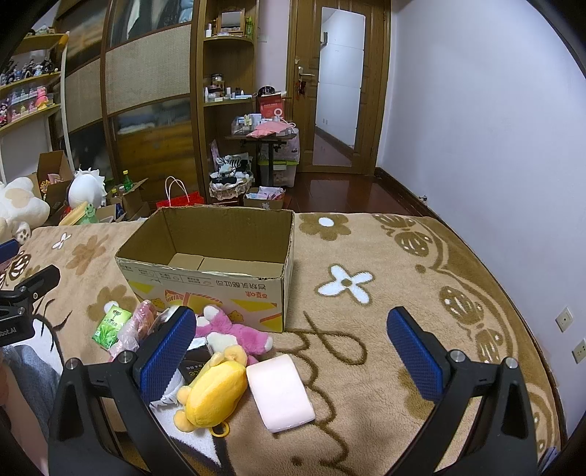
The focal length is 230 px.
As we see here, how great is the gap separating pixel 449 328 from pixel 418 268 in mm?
140

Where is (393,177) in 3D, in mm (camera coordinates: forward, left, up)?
(1853, -923, 596)

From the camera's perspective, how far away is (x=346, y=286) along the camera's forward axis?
354mm

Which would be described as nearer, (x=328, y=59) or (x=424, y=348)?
(x=424, y=348)

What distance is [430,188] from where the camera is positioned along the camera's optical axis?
1.372m

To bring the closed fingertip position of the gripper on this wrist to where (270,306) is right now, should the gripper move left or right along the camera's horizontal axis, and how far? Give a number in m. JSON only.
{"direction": "left", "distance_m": 0.026}

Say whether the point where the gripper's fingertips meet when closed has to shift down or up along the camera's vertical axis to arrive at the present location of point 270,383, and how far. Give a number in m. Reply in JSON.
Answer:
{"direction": "down", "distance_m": 0.099}

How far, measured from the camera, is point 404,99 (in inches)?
57.24

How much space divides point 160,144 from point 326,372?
1.563m

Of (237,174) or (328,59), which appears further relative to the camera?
(328,59)

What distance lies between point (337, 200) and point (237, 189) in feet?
2.387

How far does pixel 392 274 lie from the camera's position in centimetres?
37.0

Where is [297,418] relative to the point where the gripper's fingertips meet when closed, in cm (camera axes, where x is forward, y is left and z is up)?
(3.6, -0.4, -12.8)

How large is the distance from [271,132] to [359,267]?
94.8 centimetres

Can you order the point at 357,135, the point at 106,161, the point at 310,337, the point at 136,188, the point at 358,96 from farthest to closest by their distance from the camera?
the point at 357,135 > the point at 358,96 > the point at 106,161 > the point at 136,188 > the point at 310,337

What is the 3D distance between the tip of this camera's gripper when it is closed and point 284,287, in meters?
0.105

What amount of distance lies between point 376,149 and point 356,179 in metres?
0.384

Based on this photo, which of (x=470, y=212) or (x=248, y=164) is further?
(x=248, y=164)

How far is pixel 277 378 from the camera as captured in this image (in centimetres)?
19.2

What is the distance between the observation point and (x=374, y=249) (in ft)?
1.411

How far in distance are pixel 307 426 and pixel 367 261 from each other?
297 millimetres

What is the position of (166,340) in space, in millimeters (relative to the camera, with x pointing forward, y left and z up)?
(72, 49, -38)

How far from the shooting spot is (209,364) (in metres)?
0.194

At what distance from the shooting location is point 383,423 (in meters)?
0.182

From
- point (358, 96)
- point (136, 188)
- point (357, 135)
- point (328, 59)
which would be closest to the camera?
point (136, 188)

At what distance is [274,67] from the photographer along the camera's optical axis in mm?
1393

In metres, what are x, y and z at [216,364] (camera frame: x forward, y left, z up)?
(0.191, 0.074, -0.120)
